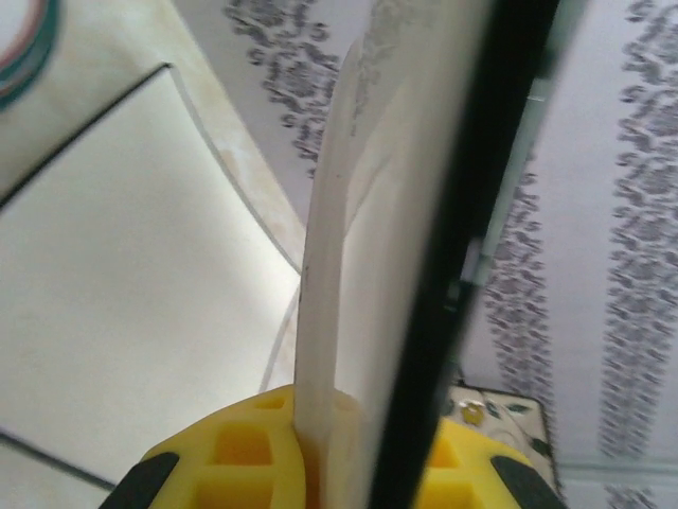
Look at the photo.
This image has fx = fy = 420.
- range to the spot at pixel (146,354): 9.8 in
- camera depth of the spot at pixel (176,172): 11.6 in
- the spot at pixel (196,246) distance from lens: 11.9 in
